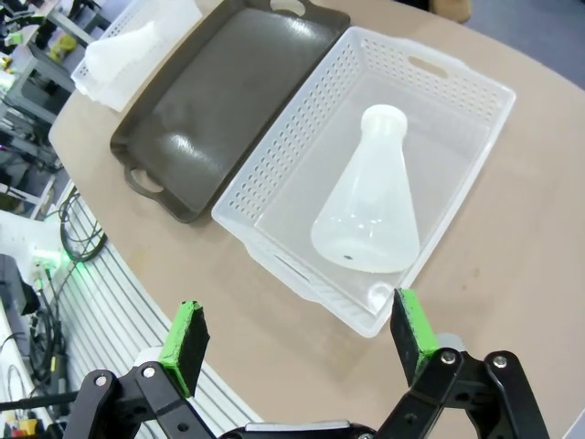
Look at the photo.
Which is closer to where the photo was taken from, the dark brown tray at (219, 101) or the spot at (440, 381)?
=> The spot at (440, 381)
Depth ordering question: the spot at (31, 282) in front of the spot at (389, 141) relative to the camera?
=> No
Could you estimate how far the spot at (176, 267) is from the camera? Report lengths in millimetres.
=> 451 mm
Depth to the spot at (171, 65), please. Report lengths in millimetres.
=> 535 mm
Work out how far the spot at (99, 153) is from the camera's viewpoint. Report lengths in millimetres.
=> 586 mm
